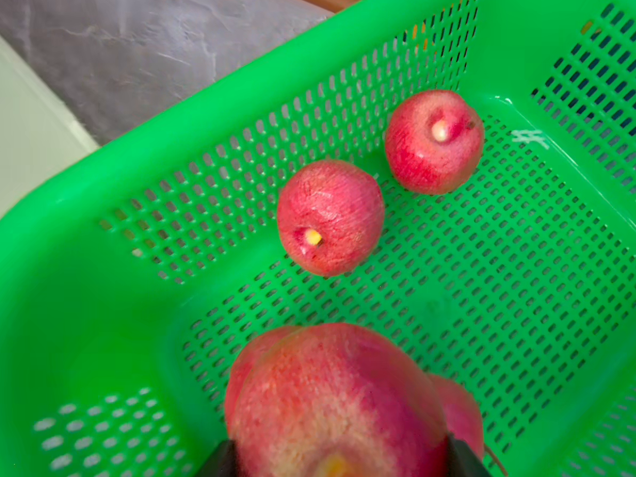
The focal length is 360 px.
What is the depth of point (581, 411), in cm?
21.6
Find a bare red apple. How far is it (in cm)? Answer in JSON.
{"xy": [437, 131], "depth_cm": 21.0}
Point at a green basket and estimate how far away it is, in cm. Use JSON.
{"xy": [633, 286], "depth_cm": 24.6}
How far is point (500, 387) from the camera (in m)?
0.218
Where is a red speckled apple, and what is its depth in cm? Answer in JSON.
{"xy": [338, 433], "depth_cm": 8.4}
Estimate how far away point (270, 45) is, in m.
0.297
